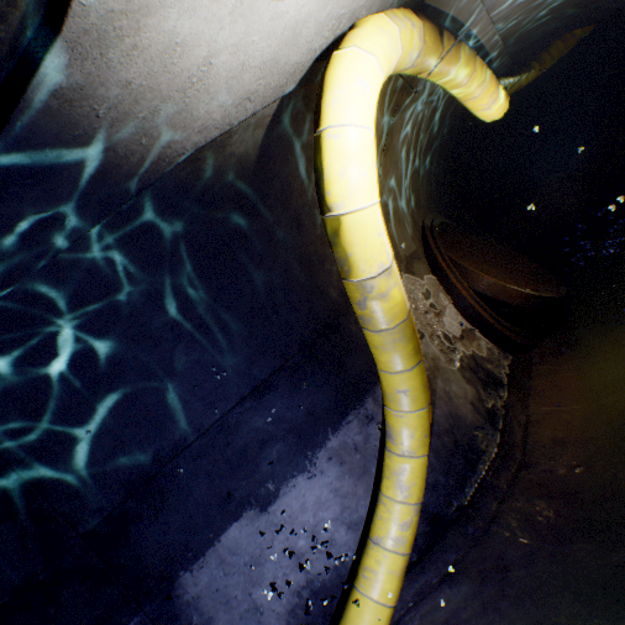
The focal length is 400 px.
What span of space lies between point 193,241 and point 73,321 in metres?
1.19

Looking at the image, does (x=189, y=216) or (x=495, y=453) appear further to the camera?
(x=495, y=453)

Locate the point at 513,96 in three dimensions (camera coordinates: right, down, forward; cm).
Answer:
(520, -562, 1133)

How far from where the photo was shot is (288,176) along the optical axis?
3.86 m

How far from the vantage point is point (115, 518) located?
3.69 m

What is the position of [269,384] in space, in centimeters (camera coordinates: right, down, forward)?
(-47, 78, 417)

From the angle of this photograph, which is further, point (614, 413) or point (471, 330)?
point (471, 330)

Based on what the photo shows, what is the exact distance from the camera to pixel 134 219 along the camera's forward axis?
2.92 metres

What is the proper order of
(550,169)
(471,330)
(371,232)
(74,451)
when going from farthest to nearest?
(550,169)
(471,330)
(74,451)
(371,232)

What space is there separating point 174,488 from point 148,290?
6.81 feet

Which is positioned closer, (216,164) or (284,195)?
(216,164)

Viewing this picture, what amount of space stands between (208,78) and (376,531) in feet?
12.8

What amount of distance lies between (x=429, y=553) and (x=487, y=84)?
208 inches

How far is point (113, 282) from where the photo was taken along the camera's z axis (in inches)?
123

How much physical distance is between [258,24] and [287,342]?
2753 mm

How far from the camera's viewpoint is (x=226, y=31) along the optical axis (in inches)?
84.8

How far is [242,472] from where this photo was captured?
4.07 m

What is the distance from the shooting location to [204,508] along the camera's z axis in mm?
3926

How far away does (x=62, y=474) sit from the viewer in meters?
3.48

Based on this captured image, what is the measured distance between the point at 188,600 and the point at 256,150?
4.37 meters

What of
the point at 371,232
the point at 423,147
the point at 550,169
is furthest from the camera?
the point at 550,169

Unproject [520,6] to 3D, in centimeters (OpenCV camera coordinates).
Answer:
(272, -402, 580)

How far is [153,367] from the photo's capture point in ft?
12.2
